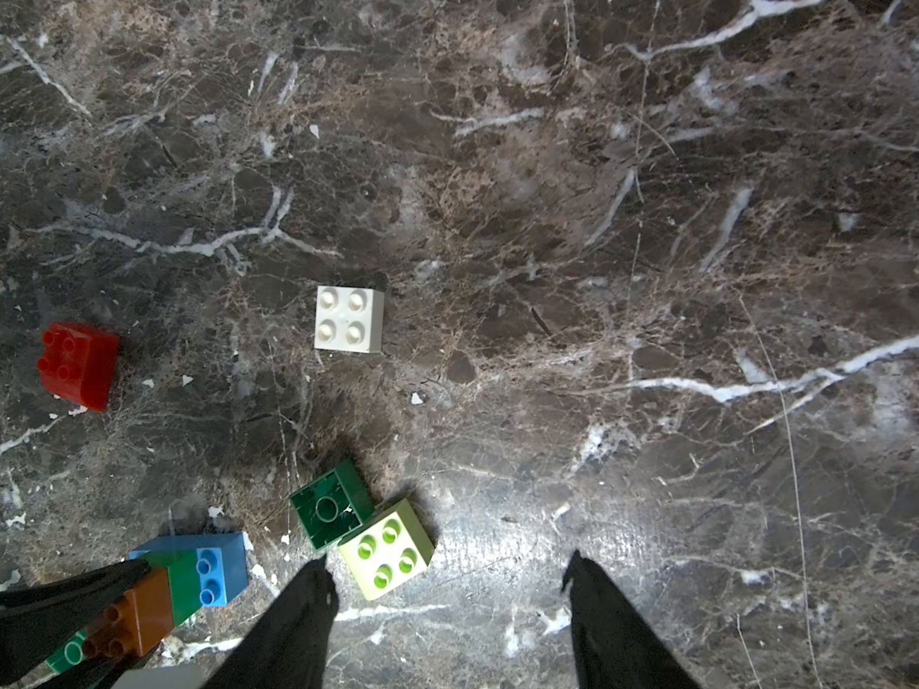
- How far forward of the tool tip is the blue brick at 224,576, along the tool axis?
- The blue brick at 224,576: 8.8 cm.
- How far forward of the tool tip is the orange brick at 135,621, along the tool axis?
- The orange brick at 135,621: 5.6 cm.
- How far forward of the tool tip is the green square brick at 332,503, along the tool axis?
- The green square brick at 332,503: 10.1 cm.
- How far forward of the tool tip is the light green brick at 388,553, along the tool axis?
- The light green brick at 388,553: 8.2 cm.
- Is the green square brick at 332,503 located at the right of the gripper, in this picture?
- No.
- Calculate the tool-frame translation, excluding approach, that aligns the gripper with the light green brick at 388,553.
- To line the gripper up with the light green brick at 388,553 in its own frame, it should move 3.1 cm to the left and 9.9 cm down.
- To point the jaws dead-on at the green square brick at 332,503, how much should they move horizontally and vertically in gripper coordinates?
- It's 6.4 cm to the left and 8.6 cm down in the gripper's frame.
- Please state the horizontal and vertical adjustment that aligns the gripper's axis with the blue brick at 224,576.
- In the tool frame, pointing the fingers straight at the blue brick at 224,576 calls for a shift of 12.8 cm to the left and 12.6 cm down.
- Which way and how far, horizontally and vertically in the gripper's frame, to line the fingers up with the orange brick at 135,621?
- To line the gripper up with the orange brick at 135,621 in its own frame, it should move 15.2 cm to the left and 11.2 cm down.
